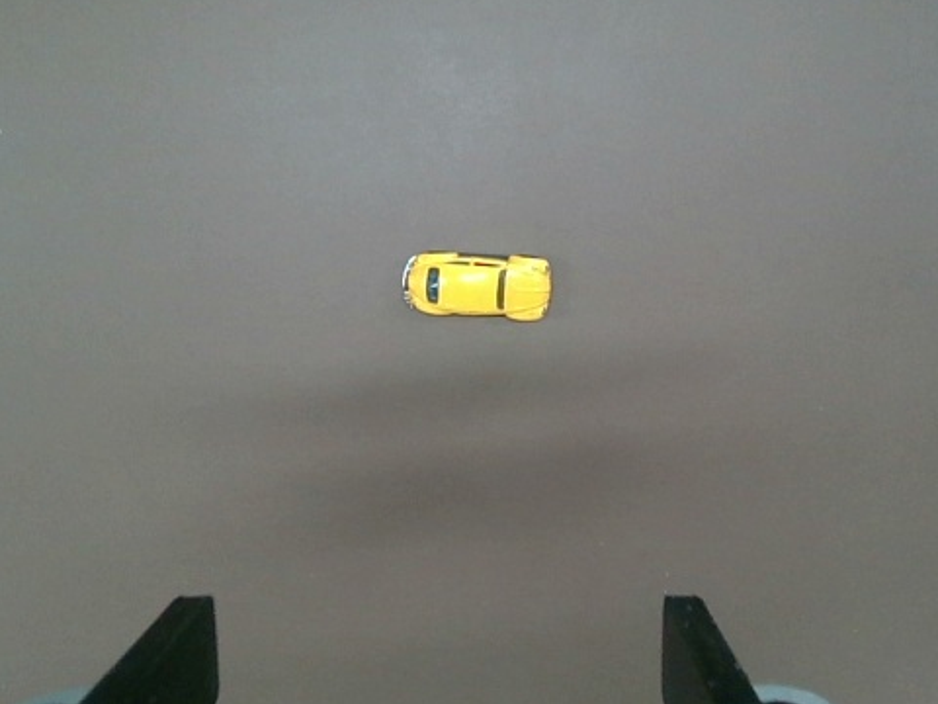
Prompt: Does the ray from the fingers go within 1 in of the car at [475, 288]?
Options: No | Yes
Response: No

Prompt: How far is it, along the gripper's heading, from the fingertips to the car at [475, 288]?
Options: 15.5 in | 7.8 in | 21.8 in | 11.0 in
Response: 15.5 in

